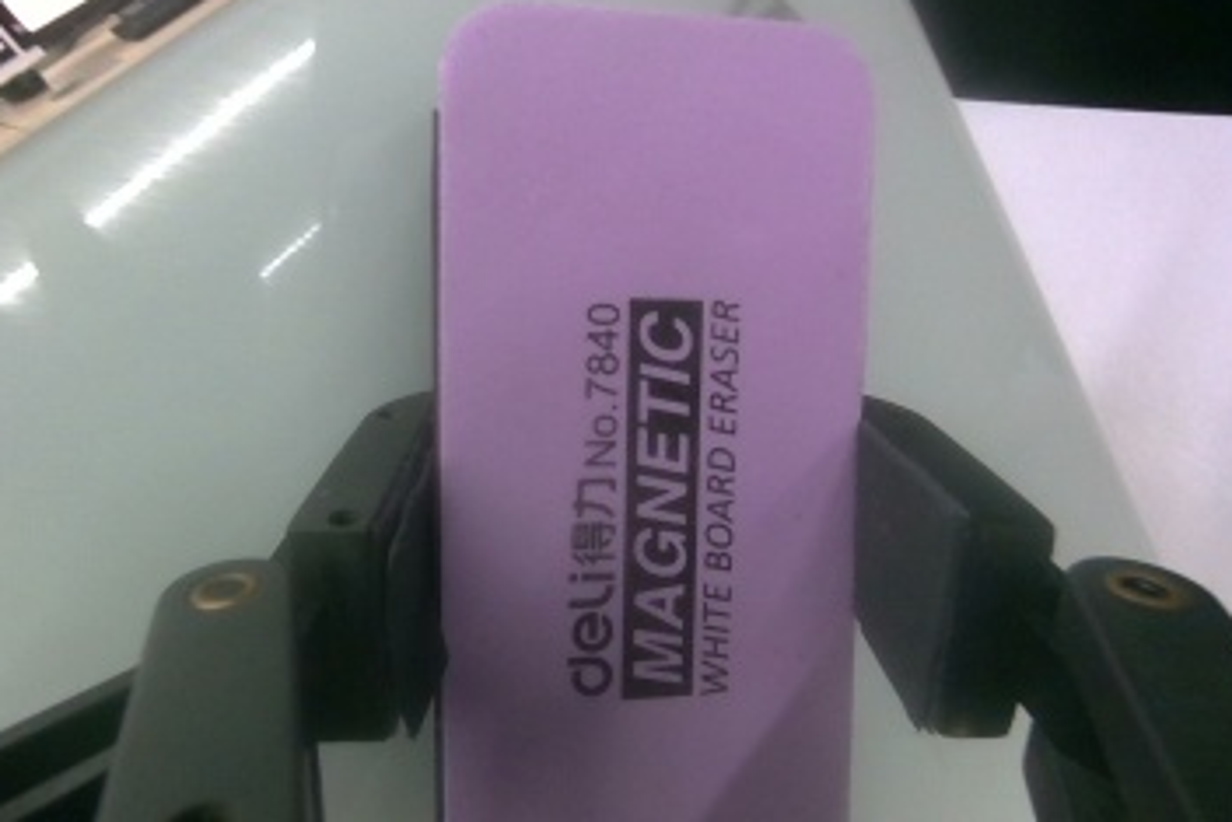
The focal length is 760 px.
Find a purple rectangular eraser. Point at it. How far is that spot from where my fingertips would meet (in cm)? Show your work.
Where the fingertips would meet: pixel (628, 453), depth ≈ 11.4 cm
Purple rectangular eraser: pixel (659, 134), depth ≈ 7.9 cm
Ahead = object depth − fingertip depth = 7.9 − 11.4 = -3.5 cm
Right of the fingertips ≈ 0.0 cm
Down from the fingertips ≈ -3.5 cm
Distance = √(ahead² + right² + down²) = √((-3.5)² + 0.0² + (-3.5)²) = 4.9 cm
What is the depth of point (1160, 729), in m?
0.050
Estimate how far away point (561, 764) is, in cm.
7.9
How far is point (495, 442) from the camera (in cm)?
7.8
